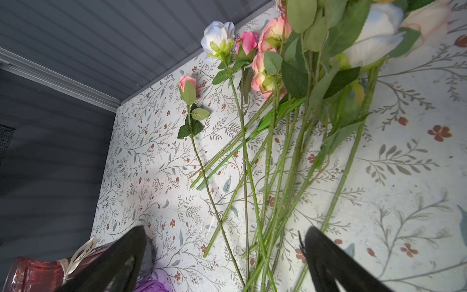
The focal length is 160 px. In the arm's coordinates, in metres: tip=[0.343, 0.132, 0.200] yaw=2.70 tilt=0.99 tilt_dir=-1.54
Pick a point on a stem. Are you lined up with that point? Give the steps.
Stem: at (188, 106)
Spot straight below the gripper: (297, 219)
Gap right in the picture ≈ -0.212 m
Gap up in the picture ≈ 0.240 m
Picture right, in the arm's axes = (cos(yaw), sin(yaw)) = (cos(2.70), sin(2.70)) = (-0.904, 0.427)
Picture up, in the arm's axes = (-sin(yaw), cos(yaw)) = (-0.427, -0.904)
Move = gap right · picture right + gap up · picture up = -0.212 · (-0.904, 0.427) + 0.240 · (-0.427, -0.904) = (0.089, -0.307) m
Goal = tip + move = (0.343, 0.132) + (0.089, -0.307) = (0.432, -0.175) m
Distance to move = √(0.089² + (-0.307)²) = 0.320 m
Lined up (within 0.02 m)? 0.320 ≥ 0.02, so no
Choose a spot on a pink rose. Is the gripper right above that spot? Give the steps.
Pink rose: at (271, 35)
Spot straight below the gripper: (297, 219)
Gap right in the picture ≈ 0.018 m, ignoring height (the point only appears left of the landing spot because of the viewpoint)
Gap up in the picture ≈ 0.267 m
Picture right, in the arm's axes = (cos(yaw), sin(yaw)) = (cos(2.70), sin(2.70)) = (-0.904, 0.427)
Picture up, in the arm's axes = (-sin(yaw), cos(yaw)) = (-0.427, -0.904)
Move = gap right · picture right + gap up · picture up = 0.018 · (-0.904, 0.427) + 0.267 · (-0.427, -0.904) = (-0.130, -0.234) m
Goal = tip + move = (0.343, 0.132) + (-0.130, -0.234) = (0.213, -0.102) m
Distance to move = √((-0.130)² + (-0.234)²) = 0.268 m
Lined up (within 0.02 m)? 0.268 ≥ 0.02, so no
